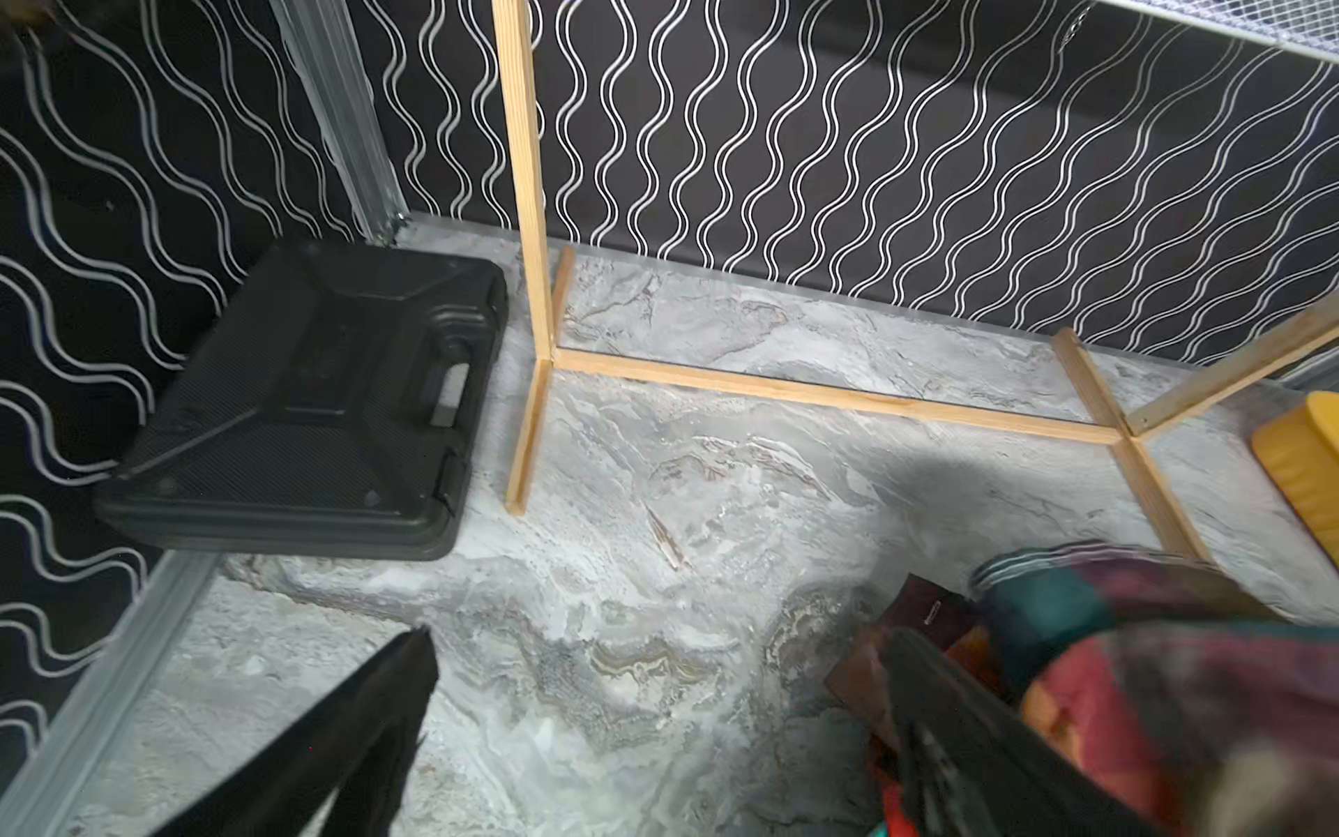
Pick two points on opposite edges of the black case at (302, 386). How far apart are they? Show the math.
Physical span ≈ 22.3 cm
Opposite edges: (282, 553), (321, 241)
Apparent span = √((321 − 282)² + (553 − 241)²) = 314 px
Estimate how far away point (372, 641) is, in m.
0.295
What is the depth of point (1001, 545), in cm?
40.5
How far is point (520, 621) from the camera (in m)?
0.312
